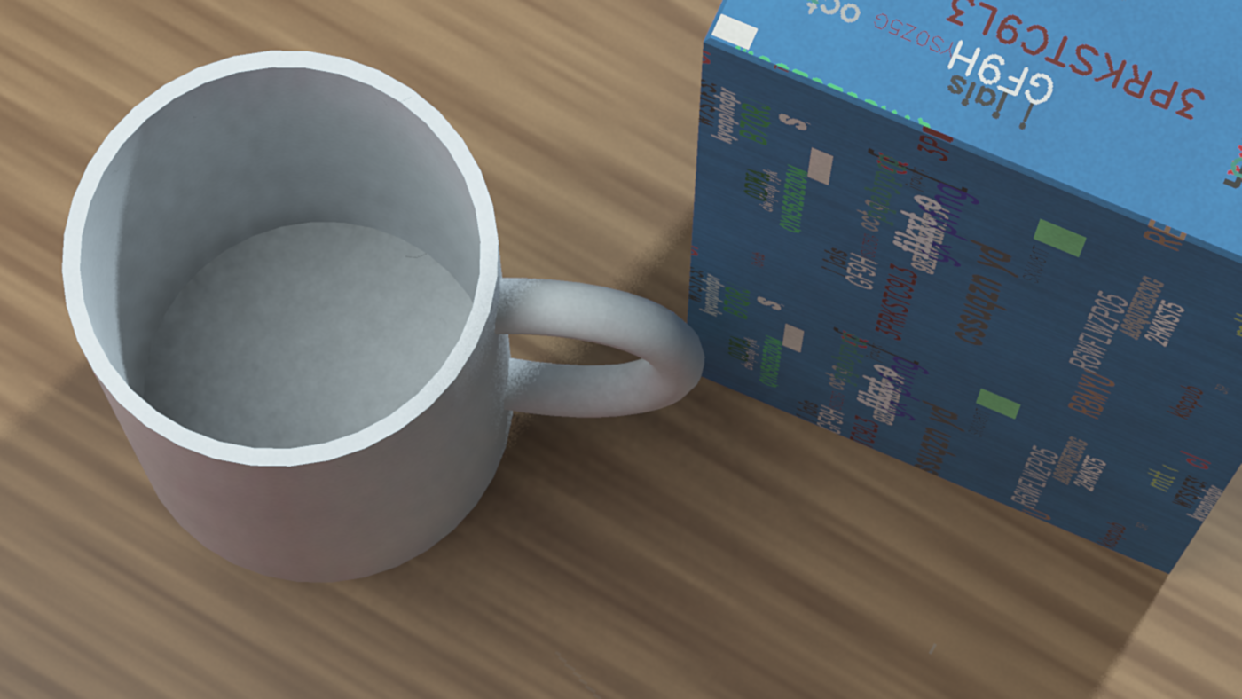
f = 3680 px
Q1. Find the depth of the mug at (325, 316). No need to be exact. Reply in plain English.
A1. 72 cm or so.

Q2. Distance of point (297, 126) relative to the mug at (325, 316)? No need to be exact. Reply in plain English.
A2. About 6 cm.

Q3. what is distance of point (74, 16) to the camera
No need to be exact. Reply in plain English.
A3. Around 74 cm.

